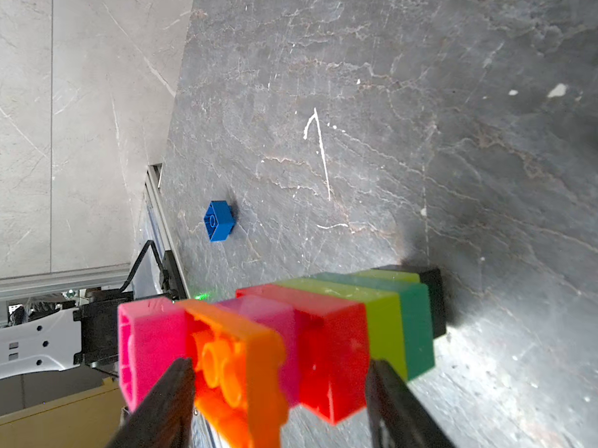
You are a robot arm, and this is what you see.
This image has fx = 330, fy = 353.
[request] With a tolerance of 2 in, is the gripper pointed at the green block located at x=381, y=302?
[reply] yes
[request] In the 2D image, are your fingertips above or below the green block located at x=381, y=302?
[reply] below
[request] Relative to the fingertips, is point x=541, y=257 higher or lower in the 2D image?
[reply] higher
